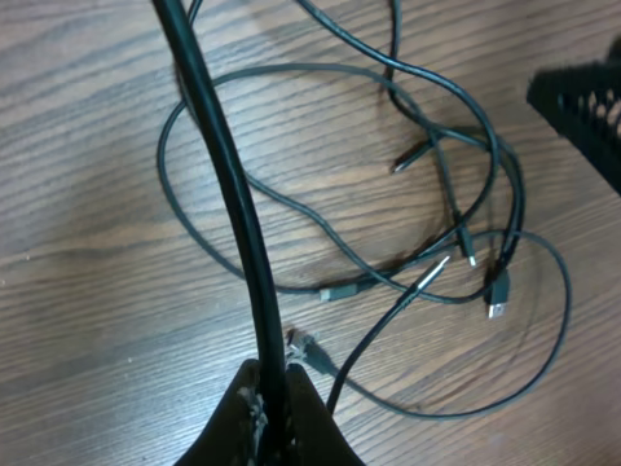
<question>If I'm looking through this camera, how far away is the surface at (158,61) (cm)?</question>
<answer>approximately 24.1 centimetres</answer>
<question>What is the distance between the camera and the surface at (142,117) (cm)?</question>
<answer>approximately 24.3 centimetres</answer>
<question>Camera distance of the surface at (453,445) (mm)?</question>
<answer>approximately 358 millimetres</answer>
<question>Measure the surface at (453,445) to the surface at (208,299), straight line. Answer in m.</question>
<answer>approximately 0.244 metres</answer>
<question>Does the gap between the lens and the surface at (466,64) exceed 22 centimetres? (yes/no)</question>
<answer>yes</answer>
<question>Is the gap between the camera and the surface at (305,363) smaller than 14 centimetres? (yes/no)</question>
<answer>no</answer>
